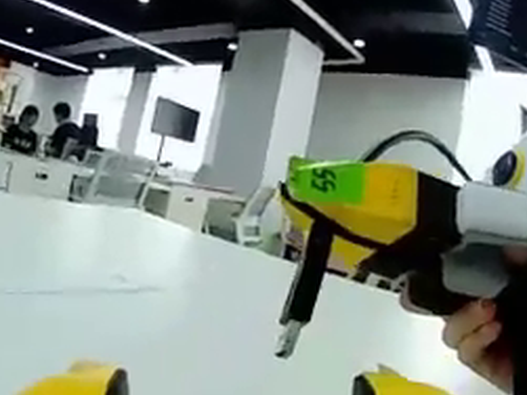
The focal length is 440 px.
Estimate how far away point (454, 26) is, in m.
3.89
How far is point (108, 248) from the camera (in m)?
0.65
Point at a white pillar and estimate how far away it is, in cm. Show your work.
Pixel: (269, 82)
Edges: (223, 104), (310, 118)
Size in pixels = sqrt((310 - 223)^2 + (118 - 104)^2) = 88 px
Actual size ≈ 94.8 cm
Depth = focal length * actual size / size in pixels = 440 * 94.8 / 88 = 474.0 cm
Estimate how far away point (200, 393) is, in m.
0.27
